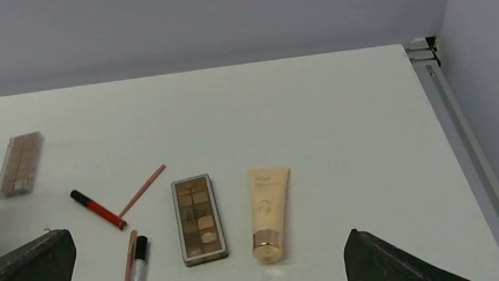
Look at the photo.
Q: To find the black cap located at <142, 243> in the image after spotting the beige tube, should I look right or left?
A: left
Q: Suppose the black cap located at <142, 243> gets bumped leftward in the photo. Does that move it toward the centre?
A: no
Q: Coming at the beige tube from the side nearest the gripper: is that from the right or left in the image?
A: left
